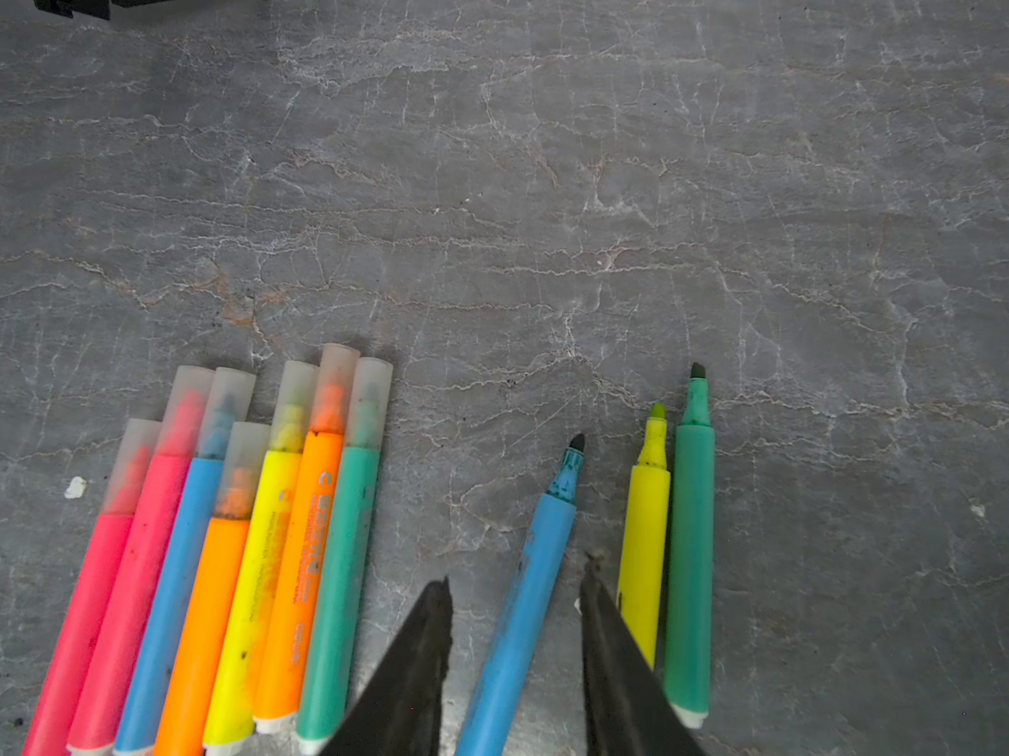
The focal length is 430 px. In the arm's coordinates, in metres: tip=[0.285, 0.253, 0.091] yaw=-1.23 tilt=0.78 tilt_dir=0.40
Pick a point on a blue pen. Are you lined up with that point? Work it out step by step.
Blue pen: at (497, 694)
Spot straight below the gripper: (516, 565)
Error right in the image ~ -0.007 m
Error up in the image ~ -0.039 m
Image right, in the arm's axes = (cos(yaw), sin(yaw)) = (cos(-1.23), sin(-1.23)) = (0.334, -0.942)
Image up, in the arm's axes = (-sin(yaw), cos(yaw)) = (0.942, 0.334)
Move = error right * image right + error up * image up = -0.007 * (0.334, -0.942) + (-0.039) * (0.942, 0.334) = (-0.039, -0.006) m
Target = tip + move = (0.285, 0.253) + (-0.039, -0.006) = (0.246, 0.247) m
Length of the move = sqrt((-0.039)**2 + (-0.006)**2) = 0.039 m
Lined up (within 0.02 m)? 0.039 >= 0.02, so no
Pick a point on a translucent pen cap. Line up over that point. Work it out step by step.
Translucent pen cap: at (135, 450)
Spot straight below the gripper: (516, 565)
Error right in the image ~ -0.153 m
Error up in the image ~ 0.041 m
Image right, in the arm's axes = (cos(yaw), sin(yaw)) = (cos(-1.23), sin(-1.23)) = (0.334, -0.942)
Image up, in the arm's axes = (-sin(yaw), cos(yaw)) = (0.942, 0.334)
Move = error right * image right + error up * image up = -0.153 * (0.334, -0.942) + 0.041 * (0.942, 0.334) = (-0.012, 0.158) m
Target = tip + move = (0.285, 0.253) + (-0.012, 0.158) = (0.273, 0.411) m
Length of the move = sqrt((-0.012)**2 + 0.158**2) = 0.158 m
Lined up before the move (within 0.02 m)? 0.158 >= 0.02, so no
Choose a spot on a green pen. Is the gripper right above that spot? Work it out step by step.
Green pen: at (690, 571)
Spot straight below the gripper: (516, 565)
Error right in the image ~ 0.064 m
Error up in the image ~ -0.002 m
Image right, in the arm's axes = (cos(yaw), sin(yaw)) = (cos(-1.23), sin(-1.23)) = (0.334, -0.942)
Image up, in the arm's axes = (-sin(yaw), cos(yaw)) = (0.942, 0.334)
Move = error right * image right + error up * image up = 0.064 * (0.334, -0.942) + (-0.002) * (0.942, 0.334) = (0.019, -0.061) m
Target = tip + move = (0.285, 0.253) + (0.019, -0.061) = (0.304, 0.192) m
Length of the move = sqrt(0.019**2 + (-0.061)**2) = 0.064 m
Lined up (within 0.02 m)? 0.064 >= 0.02, so no
